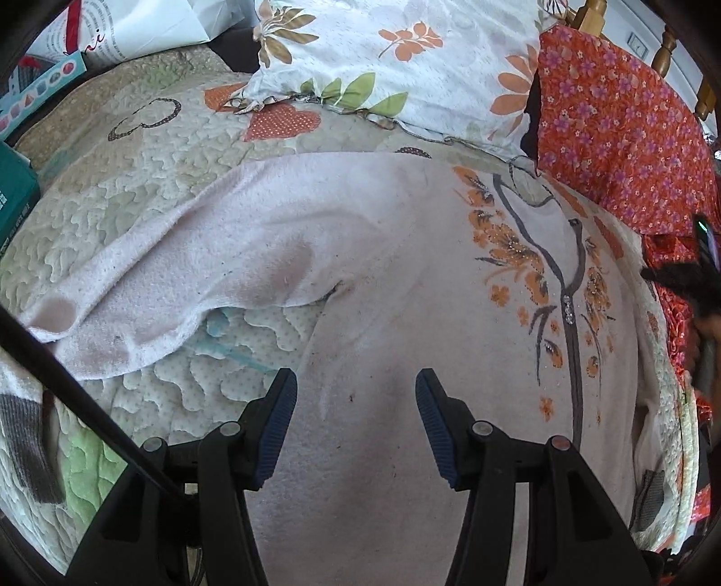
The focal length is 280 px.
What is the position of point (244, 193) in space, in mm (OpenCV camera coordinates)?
(-91, -88, 200)

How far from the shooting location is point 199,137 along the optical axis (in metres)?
0.219

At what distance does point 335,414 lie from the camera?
0.447 feet

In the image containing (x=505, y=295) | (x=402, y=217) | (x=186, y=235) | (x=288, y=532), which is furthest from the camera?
(x=402, y=217)

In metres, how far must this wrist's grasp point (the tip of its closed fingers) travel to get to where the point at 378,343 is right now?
0.037

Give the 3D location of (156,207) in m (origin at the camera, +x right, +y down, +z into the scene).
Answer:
(-0.158, -0.075, 0.168)

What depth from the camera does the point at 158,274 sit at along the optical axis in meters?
0.149

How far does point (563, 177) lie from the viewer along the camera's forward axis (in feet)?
1.309

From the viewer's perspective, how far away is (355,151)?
254 mm

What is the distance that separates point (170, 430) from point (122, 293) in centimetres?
9.5

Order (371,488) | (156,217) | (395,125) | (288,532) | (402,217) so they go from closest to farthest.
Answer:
(288,532)
(371,488)
(156,217)
(402,217)
(395,125)

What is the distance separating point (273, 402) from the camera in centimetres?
9.1

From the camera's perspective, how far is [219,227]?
0.179 m

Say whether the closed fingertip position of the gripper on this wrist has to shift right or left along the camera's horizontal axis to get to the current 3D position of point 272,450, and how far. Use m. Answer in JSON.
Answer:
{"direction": "left", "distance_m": 0.027}

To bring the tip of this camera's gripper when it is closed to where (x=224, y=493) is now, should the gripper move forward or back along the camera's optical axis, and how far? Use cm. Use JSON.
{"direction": "back", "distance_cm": 8.2}

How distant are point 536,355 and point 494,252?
3.87 inches

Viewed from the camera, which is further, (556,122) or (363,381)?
(556,122)

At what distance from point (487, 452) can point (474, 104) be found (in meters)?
0.376

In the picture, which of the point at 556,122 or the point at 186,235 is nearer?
the point at 186,235

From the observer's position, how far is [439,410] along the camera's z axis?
0.084 meters

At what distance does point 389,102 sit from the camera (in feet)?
0.899

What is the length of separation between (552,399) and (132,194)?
37.6 centimetres

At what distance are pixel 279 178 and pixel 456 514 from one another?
276 millimetres

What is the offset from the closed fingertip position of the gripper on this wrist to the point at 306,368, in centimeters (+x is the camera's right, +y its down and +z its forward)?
(-2.7, 0.1, 1.6)

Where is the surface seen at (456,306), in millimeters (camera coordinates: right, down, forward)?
(71, 3, 188)

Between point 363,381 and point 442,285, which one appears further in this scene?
point 442,285

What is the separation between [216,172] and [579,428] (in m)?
0.369
